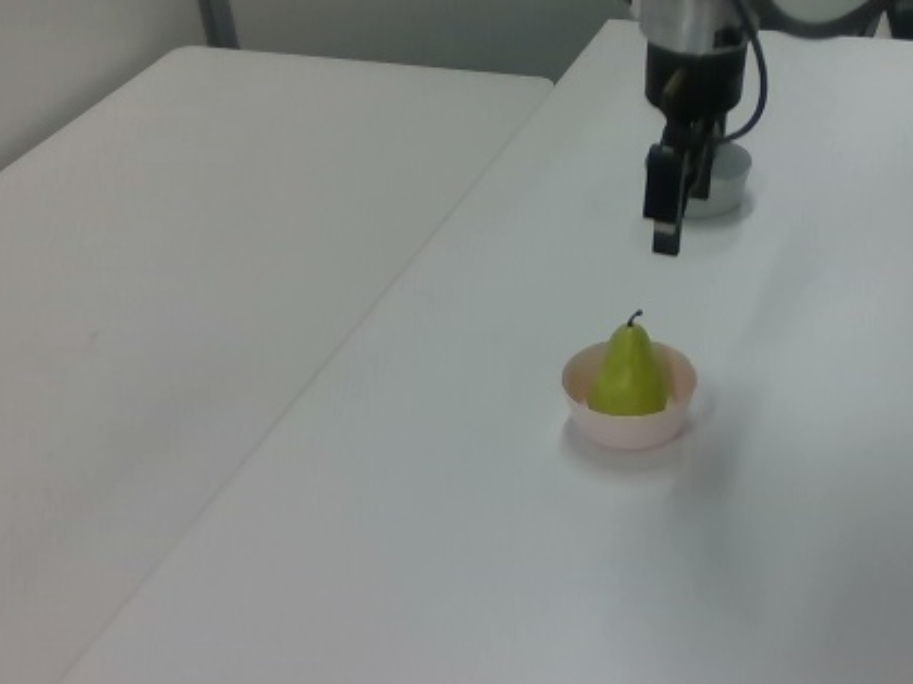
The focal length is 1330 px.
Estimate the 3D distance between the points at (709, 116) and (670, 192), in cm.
6.3
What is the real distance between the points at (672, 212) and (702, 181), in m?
0.12
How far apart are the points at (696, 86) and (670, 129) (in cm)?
4.1
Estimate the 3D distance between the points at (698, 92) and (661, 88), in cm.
2.9
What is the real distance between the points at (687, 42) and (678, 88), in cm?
4.1
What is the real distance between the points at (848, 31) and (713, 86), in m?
0.15
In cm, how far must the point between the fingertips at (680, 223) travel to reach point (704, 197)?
4.4
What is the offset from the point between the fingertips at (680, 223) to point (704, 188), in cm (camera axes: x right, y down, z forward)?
2.3, -3.2, 2.3
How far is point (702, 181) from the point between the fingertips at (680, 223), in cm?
4.6
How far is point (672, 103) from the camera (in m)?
0.98
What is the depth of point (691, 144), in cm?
100.2
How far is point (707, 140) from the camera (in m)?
1.01
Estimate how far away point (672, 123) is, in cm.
99.4
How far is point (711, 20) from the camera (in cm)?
93.1
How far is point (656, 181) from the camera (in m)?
0.99
